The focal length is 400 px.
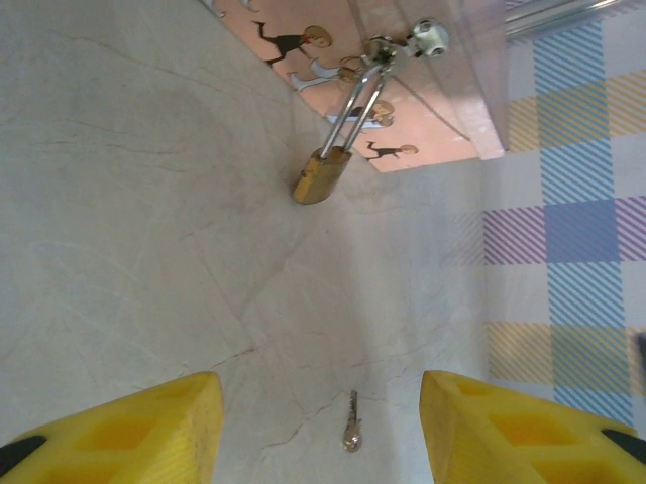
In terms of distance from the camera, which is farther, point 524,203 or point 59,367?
point 524,203

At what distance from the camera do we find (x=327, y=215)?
229mm

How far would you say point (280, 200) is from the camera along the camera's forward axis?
0.635 feet

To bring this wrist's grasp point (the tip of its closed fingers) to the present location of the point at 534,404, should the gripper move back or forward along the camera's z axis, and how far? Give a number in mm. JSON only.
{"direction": "back", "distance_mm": 21}

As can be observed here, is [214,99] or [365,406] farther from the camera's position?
[365,406]

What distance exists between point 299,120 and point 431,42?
0.077 meters

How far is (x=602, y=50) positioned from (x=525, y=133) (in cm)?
14.7

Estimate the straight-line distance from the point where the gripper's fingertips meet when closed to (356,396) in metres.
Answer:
0.165

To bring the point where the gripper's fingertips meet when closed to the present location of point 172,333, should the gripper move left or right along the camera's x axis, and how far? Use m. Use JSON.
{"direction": "left", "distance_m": 0.052}

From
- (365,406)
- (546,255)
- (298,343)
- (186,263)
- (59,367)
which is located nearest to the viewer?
(59,367)

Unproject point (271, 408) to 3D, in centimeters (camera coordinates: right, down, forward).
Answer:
(-2.1, 7.5, 18.0)

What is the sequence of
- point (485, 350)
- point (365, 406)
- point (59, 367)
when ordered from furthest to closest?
point (485, 350) → point (365, 406) → point (59, 367)

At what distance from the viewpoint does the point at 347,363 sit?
0.238 m

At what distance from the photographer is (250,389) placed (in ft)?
0.558

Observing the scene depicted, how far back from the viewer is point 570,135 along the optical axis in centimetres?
58.4

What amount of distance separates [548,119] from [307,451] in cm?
61.6

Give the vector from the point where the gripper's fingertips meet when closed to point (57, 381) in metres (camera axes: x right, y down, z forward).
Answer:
(-0.073, 0.003, 0.016)

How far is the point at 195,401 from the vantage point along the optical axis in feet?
0.245

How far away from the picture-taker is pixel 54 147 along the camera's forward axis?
11.1 centimetres

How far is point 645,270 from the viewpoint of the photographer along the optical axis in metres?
0.522

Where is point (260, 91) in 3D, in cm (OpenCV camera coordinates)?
(-2.7, -7.2, 18.6)

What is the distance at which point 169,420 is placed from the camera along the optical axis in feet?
0.222

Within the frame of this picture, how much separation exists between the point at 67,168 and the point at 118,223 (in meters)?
0.021

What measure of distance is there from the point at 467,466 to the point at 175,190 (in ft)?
0.405

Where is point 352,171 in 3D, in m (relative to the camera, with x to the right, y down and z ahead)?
(0.023, -0.046, 0.256)

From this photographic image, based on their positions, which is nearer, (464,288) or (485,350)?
(464,288)
